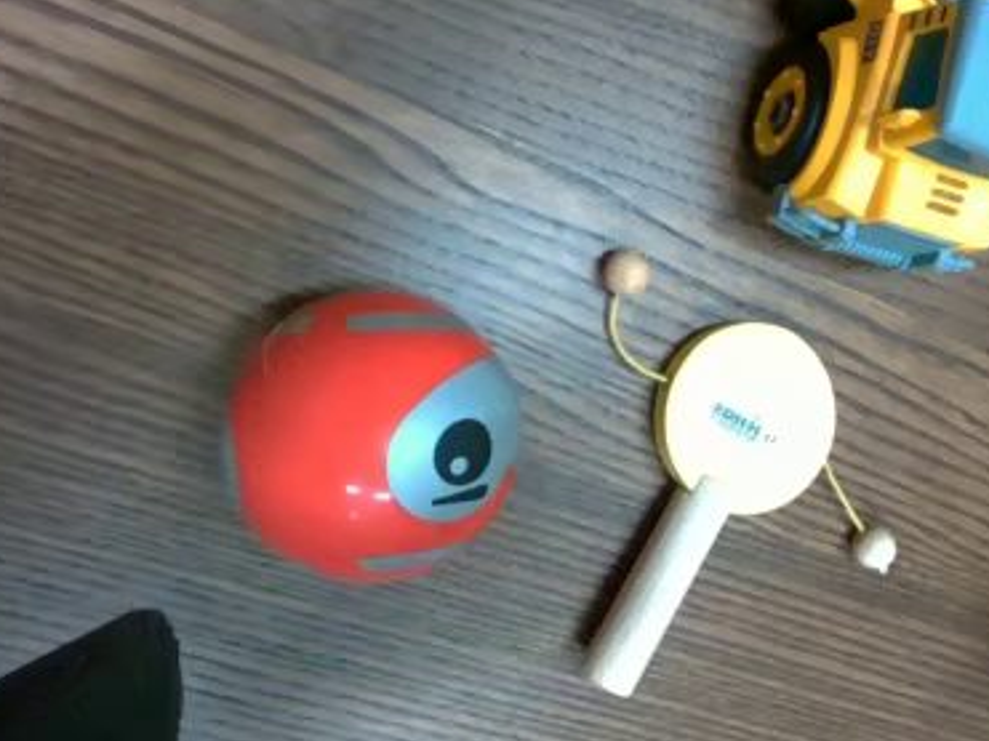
> A horizontal line sweeps down the photo from the top edge. Which of the yellow toy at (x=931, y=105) or the red ball does it touch first?
Options: the red ball | the yellow toy
the yellow toy
> After applying np.flipud to the image, which would appear higher, the yellow toy or the red ball?
Options: the yellow toy | the red ball
the red ball
> If the aim is to nudge the red ball so it ends up further from the yellow toy, should the gripper contact the red ball on its right or left side from the camera's perspective?
Options: right | left
right
> If a vertical line swept across the image from right to left, which would it hit last: the yellow toy or the red ball?
Options: the yellow toy | the red ball
the red ball
